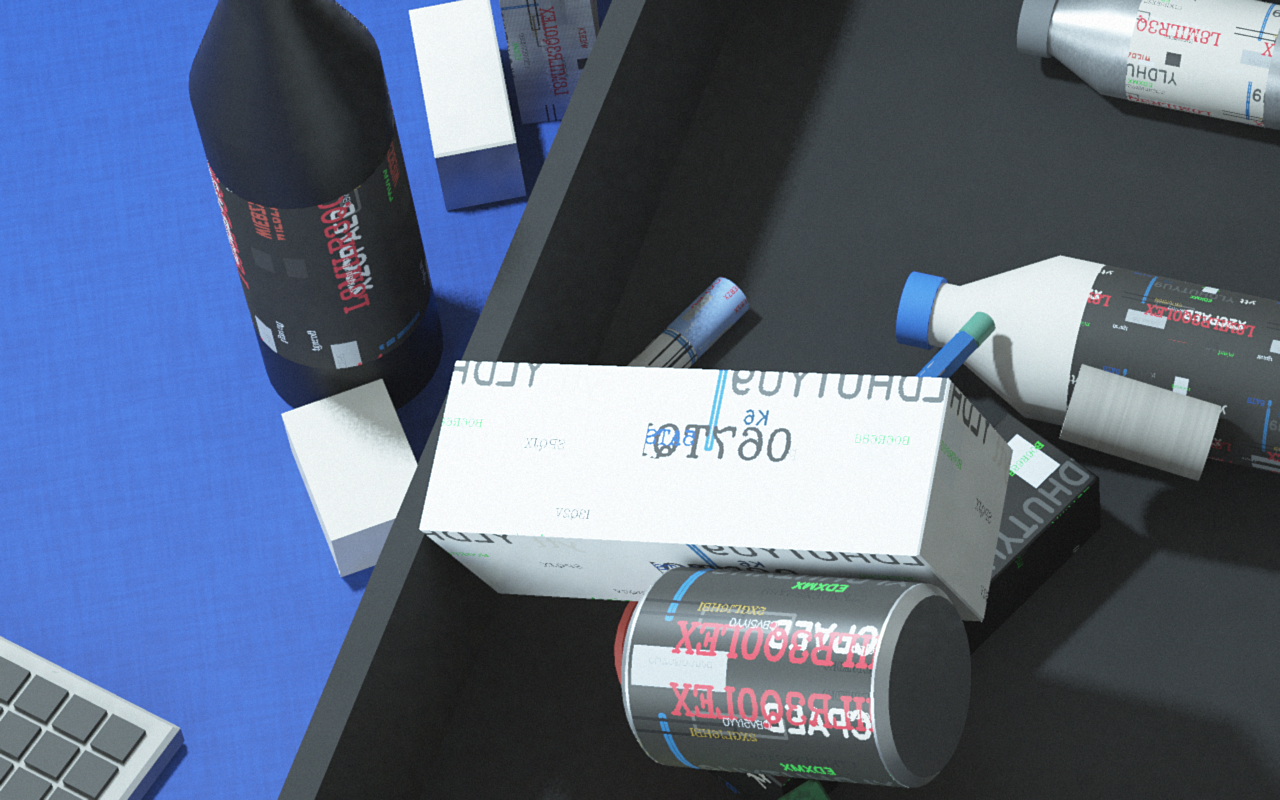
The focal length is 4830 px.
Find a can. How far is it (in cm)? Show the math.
Position in the image: (797, 675)
Edges: (622, 664), (969, 689)
Apparent span = sqrt((969 - 622)**2 + (689 - 664)**2) = 348 px
Real span ~ 12.7 cm
Depth = focal length * real span / apparent span = 4830 * 12.7 / 348 = 176.3 cm
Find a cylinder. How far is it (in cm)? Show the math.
Position in the image: (1140, 422)
Edges: (1070, 401), (1210, 443)
Apparent span = sqrt((1210 - 1070)**2 + (443 - 401)**2) = 146 px
Real span ~ 5.7 cm
Depth = focal length * real span / apparent span = 4830 * 5.7 / 146 = 188.6 cm
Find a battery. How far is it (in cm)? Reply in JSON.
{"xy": [695, 328], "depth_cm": 199.6}
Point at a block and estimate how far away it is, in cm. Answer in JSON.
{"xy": [352, 469], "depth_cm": 196.4}
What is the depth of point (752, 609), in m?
1.749
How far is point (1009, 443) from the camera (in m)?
1.924
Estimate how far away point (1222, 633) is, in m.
1.910
